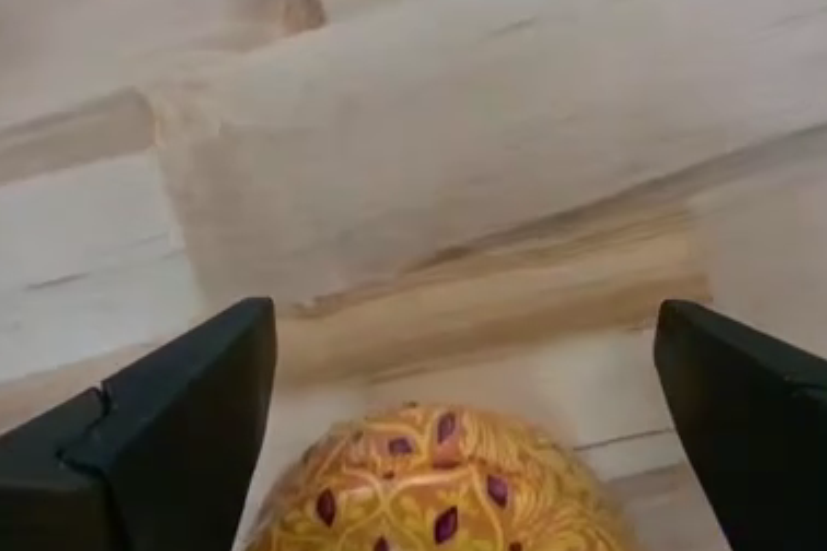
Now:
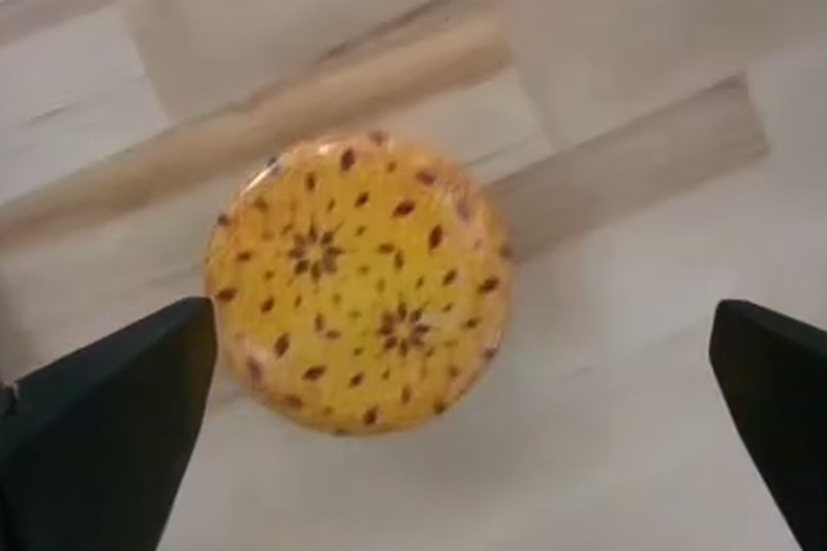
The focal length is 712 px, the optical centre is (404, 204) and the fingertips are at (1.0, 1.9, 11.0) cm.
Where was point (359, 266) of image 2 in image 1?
out of view
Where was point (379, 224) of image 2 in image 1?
out of view
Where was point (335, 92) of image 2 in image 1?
[443, 311]
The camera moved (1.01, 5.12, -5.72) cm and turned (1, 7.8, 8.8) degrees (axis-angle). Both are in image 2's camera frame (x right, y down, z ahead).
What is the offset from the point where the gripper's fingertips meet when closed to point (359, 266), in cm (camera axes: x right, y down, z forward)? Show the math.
Same point in image 1: out of view, so can't triangulate
Depth ~ 14.0 cm
Right of the camera = (x - centre x) * depth / focal length = (359 - 404) * 14.0 / 712 = -0.9 cm
Down from the camera = (y - centre y) * depth / focal length = (266 - 204) * 14.0 / 712 = 1.2 cm
From the fingertips = (right, down, depth) - fingertips = (-0.9, 1.2, 14.0) - (1.0, 1.9, 11.0) = (-1.9, -0.7, 3.0) cm
If I closed now, would that point be between the fingertips? no
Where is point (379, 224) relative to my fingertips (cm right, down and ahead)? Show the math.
Same point in image 1: out of view, so can't triangulate
Depth ~ 14.0 cm
Right of the camera = (x - centre x) * depth / focal length = (379 - 404) * 14.0 / 712 = -0.5 cm
Down from the camera = (y - centre y) * depth / focal length = (224 - 204) * 14.0 / 712 = 0.4 cm
From the fingertips = (right, down, depth) - fingertips = (-0.5, 0.4, 14.0) - (1.0, 1.9, 11.0) = (-1.5, -1.5, 3.0) cm
If I closed now, would that point be between the fingertips? no
